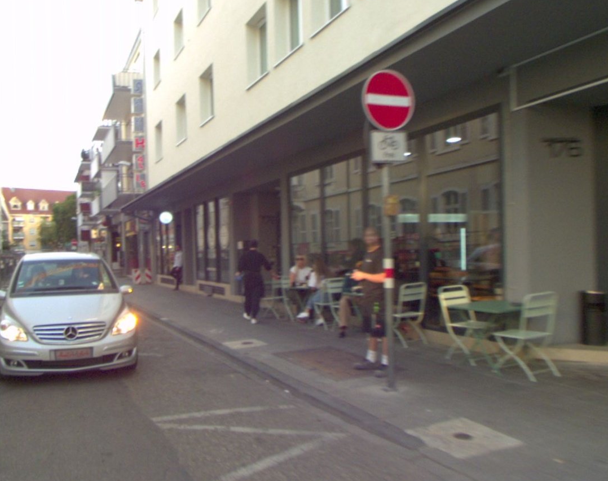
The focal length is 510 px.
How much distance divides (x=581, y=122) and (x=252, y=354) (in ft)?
16.7

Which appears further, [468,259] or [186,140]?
[186,140]

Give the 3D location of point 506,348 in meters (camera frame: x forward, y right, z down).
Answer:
(6.14, 2.05, 1.18)

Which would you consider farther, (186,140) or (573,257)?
(186,140)

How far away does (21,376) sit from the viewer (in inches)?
202

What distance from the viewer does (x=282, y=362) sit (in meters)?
7.35

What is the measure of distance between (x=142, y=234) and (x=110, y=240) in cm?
1507

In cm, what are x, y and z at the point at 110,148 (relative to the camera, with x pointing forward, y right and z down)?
(2664, -1079, -507)

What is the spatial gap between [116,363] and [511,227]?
16.0 feet

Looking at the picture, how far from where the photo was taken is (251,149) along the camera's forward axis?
977cm

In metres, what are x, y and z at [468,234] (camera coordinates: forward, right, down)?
(13.83, 3.74, -0.13)

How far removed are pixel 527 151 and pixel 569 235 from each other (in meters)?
1.11

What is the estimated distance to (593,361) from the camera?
652 centimetres

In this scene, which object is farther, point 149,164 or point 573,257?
point 149,164

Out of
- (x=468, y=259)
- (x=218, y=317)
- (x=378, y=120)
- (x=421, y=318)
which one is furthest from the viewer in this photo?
(x=468, y=259)

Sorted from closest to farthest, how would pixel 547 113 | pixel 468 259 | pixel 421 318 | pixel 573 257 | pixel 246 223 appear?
1. pixel 547 113
2. pixel 573 257
3. pixel 421 318
4. pixel 468 259
5. pixel 246 223

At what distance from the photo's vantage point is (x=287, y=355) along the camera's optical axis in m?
7.79

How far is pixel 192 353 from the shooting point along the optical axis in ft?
27.8

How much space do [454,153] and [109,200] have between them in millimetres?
17770

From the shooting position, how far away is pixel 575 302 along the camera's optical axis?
675cm

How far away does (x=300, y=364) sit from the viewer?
7134 millimetres

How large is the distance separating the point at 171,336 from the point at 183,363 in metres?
2.90

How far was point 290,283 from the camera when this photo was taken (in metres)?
10.3
